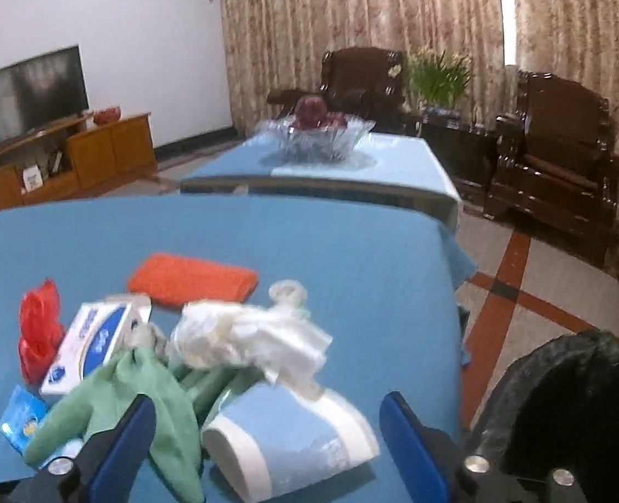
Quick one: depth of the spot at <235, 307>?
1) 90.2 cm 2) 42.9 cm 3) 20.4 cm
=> 3)
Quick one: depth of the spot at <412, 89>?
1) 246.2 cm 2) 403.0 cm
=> 1)
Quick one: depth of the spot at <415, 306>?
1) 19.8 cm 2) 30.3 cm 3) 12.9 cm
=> 2)
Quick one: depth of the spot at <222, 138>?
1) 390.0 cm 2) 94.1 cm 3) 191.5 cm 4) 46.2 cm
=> 1)
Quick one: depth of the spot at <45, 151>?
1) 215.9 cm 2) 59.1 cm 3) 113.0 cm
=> 1)
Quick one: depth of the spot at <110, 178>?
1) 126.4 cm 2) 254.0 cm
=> 2)
